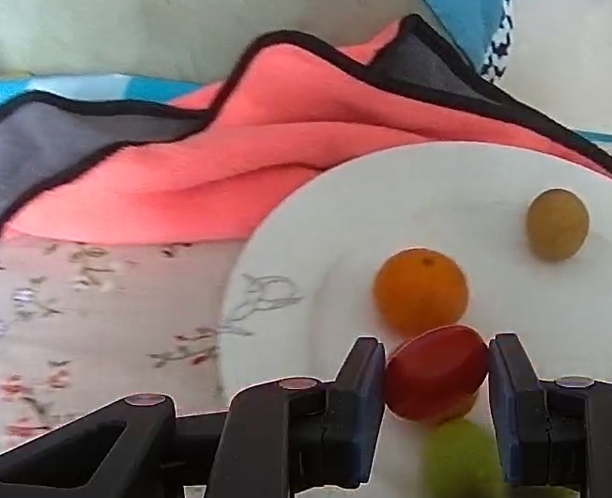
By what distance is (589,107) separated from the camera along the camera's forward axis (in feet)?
3.13

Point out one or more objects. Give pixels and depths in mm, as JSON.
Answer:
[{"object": "pink cloth", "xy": [254, 165], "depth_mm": 294}, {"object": "white plate", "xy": [292, 250], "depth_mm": 270}, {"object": "brownish round fruit", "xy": [557, 224], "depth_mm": 269}, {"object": "red cherry tomato", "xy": [435, 372], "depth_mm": 138}, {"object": "orange fruit", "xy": [420, 287], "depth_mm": 241}]

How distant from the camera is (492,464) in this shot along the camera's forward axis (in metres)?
0.20

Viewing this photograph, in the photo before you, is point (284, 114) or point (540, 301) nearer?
point (540, 301)

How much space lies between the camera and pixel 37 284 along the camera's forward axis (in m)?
0.28

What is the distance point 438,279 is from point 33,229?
16.8 centimetres

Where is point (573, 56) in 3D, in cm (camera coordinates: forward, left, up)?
(104.8, -43.1, 31.2)

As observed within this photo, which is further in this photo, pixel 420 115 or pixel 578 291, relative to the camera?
pixel 420 115

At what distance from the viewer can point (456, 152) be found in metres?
0.31

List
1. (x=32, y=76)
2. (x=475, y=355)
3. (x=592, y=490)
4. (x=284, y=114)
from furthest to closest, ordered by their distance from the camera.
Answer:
(x=32, y=76)
(x=284, y=114)
(x=475, y=355)
(x=592, y=490)

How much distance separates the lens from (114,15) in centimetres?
37.2

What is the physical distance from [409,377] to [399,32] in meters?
0.21

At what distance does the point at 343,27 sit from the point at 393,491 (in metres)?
0.24

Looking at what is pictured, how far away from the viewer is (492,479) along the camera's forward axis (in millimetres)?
192

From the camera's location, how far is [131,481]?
0.08m

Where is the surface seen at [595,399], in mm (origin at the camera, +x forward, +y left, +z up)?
(94, -41, -23)

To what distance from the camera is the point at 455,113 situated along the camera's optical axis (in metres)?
0.31

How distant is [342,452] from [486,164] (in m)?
0.23
